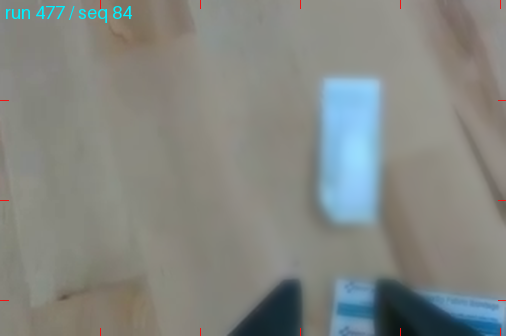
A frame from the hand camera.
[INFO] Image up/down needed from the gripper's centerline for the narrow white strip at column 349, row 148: up
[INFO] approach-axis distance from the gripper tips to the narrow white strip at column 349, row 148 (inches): 3.6
